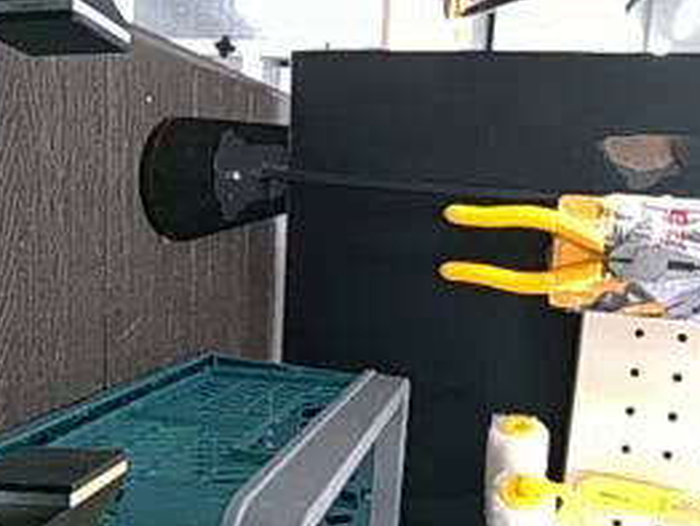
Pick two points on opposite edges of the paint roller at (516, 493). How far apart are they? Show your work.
Actual size ≈ 4.5 cm
Opposite edges: (484, 493), (557, 493)
Size in pixels = 557 − 484 = 73 px
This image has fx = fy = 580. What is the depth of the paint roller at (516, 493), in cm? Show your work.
Distance from the camera = focal length × actual size ÷ size in pixels = 580 × 4.5 ÷ 73 = 35.8 cm
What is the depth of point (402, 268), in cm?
51.5
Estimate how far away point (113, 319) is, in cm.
32.8
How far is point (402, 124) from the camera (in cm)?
50.4
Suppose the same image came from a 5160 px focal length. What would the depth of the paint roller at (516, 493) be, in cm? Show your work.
Distance from the camera = focal length × actual size ÷ size in pixels = 5160 × 4.5 ÷ 73 = 318.1 cm
